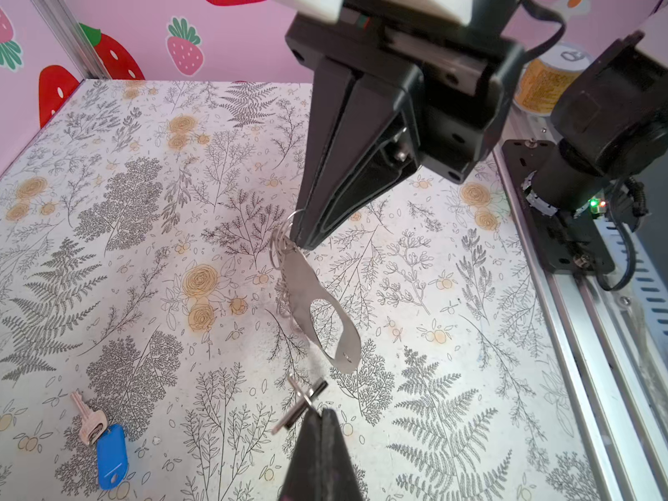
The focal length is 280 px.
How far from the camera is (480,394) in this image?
0.842 feet

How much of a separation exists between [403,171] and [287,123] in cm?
35.0

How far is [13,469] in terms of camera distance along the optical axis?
216 mm

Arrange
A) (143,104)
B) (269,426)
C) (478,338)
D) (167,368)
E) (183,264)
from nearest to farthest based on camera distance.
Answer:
(269,426)
(167,368)
(478,338)
(183,264)
(143,104)

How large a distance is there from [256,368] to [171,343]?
9.2 cm

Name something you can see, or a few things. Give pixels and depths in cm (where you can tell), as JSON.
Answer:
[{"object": "keyring", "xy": [302, 278]}, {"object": "yellow can", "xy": [541, 82]}, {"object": "blue tag", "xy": [111, 455], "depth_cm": 21.5}]

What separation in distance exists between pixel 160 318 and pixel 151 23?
52.4 cm

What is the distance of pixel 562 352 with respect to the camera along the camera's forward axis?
27.7 centimetres

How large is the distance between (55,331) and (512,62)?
1.369ft

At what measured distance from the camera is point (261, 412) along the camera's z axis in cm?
24.3

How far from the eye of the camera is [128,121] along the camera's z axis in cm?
45.6

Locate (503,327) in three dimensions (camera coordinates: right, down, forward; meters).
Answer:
(0.171, 0.074, 0.290)

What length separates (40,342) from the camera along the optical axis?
27.1 centimetres

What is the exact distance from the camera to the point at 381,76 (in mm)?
114

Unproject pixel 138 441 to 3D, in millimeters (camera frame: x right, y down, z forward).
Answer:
(-171, 155, 230)

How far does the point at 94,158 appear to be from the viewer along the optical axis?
1.345 ft

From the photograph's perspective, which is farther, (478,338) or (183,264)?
(183,264)

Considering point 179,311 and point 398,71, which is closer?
point 398,71
